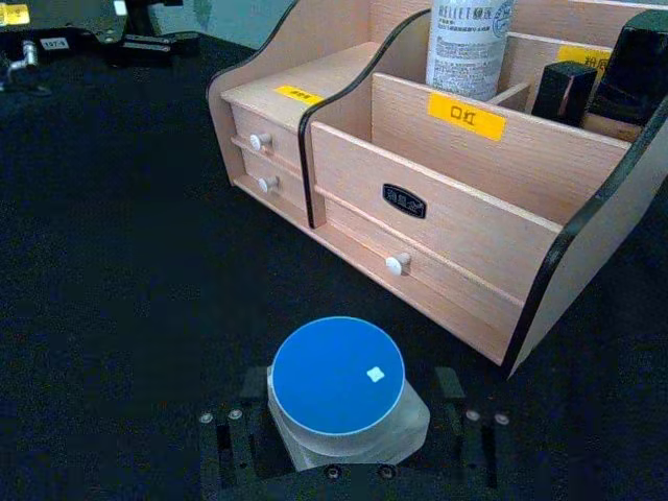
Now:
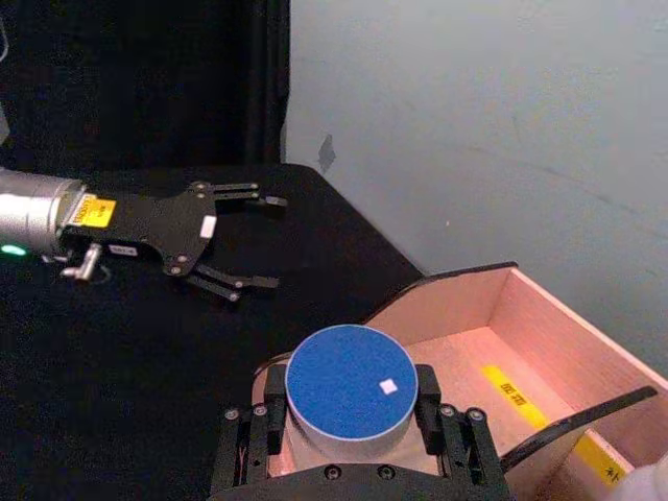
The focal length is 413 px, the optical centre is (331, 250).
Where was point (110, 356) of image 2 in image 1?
[79, 175]
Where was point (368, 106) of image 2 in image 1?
out of view
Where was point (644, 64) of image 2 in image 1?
out of view
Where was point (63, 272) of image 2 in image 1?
[11, 67]
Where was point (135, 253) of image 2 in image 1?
[66, 44]
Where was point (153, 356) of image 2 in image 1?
[117, 165]
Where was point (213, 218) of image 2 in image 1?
[122, 2]
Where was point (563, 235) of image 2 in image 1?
out of view
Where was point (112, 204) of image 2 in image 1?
[23, 6]
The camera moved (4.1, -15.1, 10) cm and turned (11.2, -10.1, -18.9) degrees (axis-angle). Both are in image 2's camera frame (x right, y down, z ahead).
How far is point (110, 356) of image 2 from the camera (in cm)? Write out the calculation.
Match in image 1: (79, 175)
Lens distortion: small
With the camera's turn undone = (79, 175) rotated by (-11.2, 10.1, 18.9) degrees = (195, 200)
Disparity in y = 200 - 356 = -156 px
Pixels from centre = 200 - 250 = -50 px
Depth = (focal length * move down - pixels from centre * move ahead) / disparity = (413 * (-15.1) - (-50) * 10) / (-156) = (-6236.3 - (-500)) / (-156) = -5736.3 / (-156) = 36.8 cm
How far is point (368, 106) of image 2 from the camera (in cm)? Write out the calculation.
Match in image 1: out of view, so can't triangulate
Depth ~ 59.7 cm
